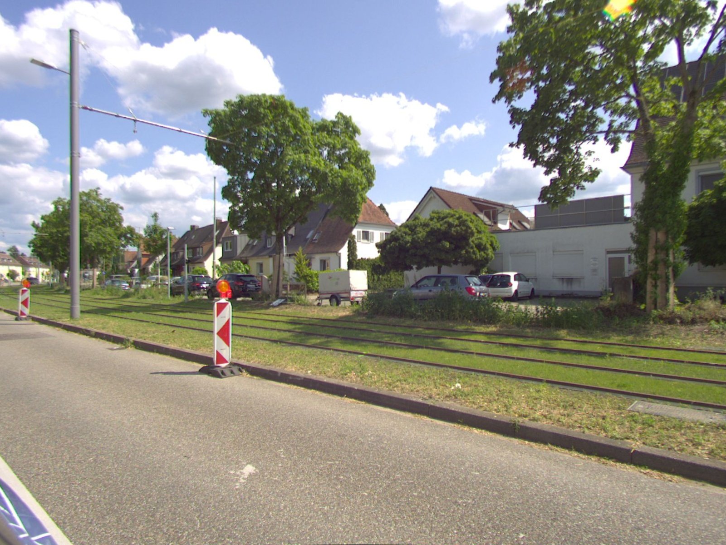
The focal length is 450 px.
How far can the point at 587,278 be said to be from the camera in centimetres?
2599

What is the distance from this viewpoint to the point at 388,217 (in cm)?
4457

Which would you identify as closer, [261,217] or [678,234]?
[678,234]

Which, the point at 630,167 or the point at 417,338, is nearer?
the point at 417,338

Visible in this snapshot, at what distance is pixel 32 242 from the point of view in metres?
78.8

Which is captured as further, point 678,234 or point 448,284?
point 448,284

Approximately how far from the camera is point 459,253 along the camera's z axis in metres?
25.9

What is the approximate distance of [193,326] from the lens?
1311cm

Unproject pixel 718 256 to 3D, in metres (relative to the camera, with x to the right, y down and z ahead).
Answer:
(15.07, -0.65, 19.15)

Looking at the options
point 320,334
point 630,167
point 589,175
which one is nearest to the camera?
point 320,334

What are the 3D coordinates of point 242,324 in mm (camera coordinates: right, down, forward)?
(-3647, 1527, 13797)

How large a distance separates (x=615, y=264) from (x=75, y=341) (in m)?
25.4

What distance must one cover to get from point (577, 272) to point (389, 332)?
62.7 feet

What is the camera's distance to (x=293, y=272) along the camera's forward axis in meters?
44.9

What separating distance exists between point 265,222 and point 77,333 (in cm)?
1569

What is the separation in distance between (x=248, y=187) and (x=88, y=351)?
15.7 metres

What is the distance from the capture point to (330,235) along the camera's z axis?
42552 millimetres

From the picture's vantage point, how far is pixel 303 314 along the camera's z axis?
16.8 metres

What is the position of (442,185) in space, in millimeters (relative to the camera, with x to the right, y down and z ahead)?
(5904, -6234, 33530)

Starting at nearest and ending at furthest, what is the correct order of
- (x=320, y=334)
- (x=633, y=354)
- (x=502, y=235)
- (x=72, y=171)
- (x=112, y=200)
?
1. (x=633, y=354)
2. (x=320, y=334)
3. (x=72, y=171)
4. (x=502, y=235)
5. (x=112, y=200)

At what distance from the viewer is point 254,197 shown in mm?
23559

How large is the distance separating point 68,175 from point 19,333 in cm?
617

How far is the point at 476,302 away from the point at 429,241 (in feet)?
40.4
